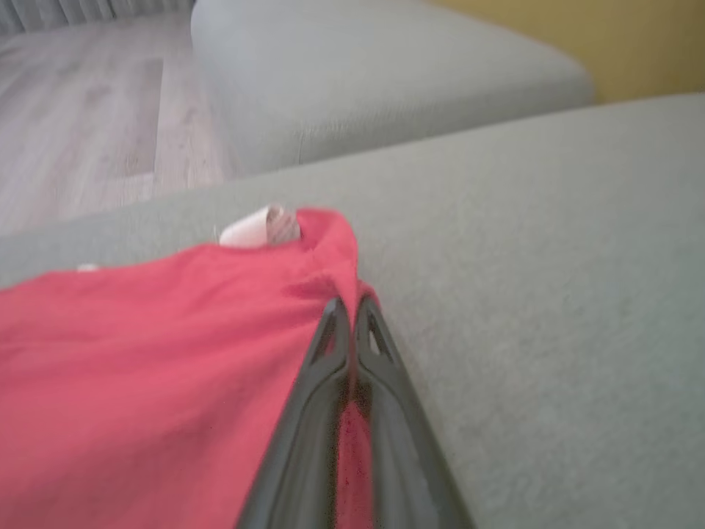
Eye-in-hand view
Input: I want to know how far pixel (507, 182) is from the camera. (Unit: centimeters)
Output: I'd say 25.2 cm.
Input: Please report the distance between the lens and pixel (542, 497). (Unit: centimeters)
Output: I'd say 11.5 cm.
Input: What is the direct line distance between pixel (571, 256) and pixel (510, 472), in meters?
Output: I get 0.124 m.
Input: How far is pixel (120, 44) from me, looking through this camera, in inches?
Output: Maybe 80.2 in.
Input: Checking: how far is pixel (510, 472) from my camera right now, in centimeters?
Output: Pixel (510, 472) sits about 12.0 cm away.
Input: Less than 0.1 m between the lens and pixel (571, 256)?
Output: No
